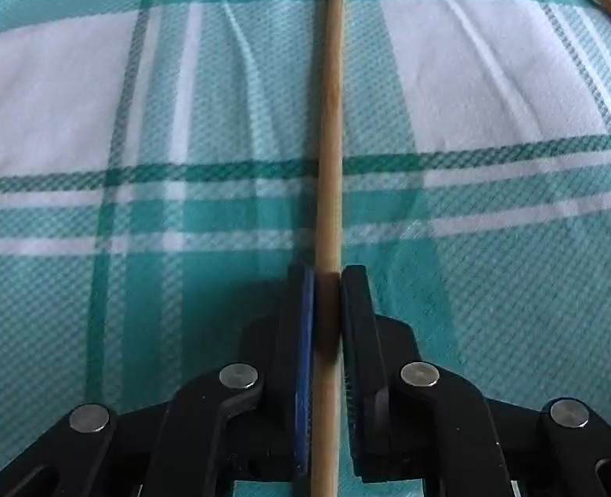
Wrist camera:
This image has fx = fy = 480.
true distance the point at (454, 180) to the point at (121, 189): 0.104 m
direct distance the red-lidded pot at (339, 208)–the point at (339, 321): Not found
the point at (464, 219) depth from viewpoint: 0.141 m
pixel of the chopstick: (330, 125)
